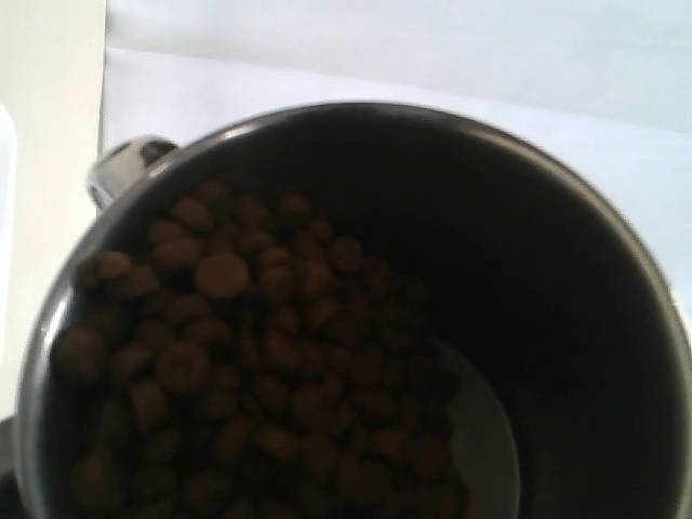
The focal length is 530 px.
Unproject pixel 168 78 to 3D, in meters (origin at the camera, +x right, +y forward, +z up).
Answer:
(-0.180, 0.547, 0.165)

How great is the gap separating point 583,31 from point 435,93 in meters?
0.149

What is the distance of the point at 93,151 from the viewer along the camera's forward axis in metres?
0.582

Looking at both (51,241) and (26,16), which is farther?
(51,241)

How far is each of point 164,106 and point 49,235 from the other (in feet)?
0.556

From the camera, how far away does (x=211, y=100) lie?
1.797 feet

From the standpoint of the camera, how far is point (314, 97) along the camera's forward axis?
54.4cm

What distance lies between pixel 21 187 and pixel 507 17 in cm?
47.2

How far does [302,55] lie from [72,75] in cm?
22.9

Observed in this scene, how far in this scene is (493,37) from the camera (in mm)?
528

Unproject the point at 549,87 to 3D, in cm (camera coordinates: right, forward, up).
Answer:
(20.6, 53.8, 15.3)

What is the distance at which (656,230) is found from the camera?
0.564 metres

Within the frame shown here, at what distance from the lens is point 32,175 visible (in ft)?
1.591

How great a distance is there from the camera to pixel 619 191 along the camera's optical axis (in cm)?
55.8

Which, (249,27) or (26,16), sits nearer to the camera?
(26,16)

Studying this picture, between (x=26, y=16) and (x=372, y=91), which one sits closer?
(x=26, y=16)

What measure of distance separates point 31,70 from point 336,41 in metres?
0.278

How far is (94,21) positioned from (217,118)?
15.7 centimetres

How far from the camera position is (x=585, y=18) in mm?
515

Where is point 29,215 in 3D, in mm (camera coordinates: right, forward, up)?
(-284, 485, 22)

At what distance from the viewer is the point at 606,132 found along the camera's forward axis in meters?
0.549
